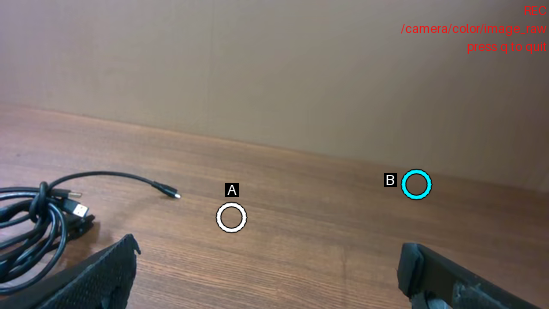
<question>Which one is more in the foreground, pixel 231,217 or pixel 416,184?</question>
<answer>pixel 231,217</answer>
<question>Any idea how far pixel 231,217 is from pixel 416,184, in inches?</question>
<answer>15.2</answer>
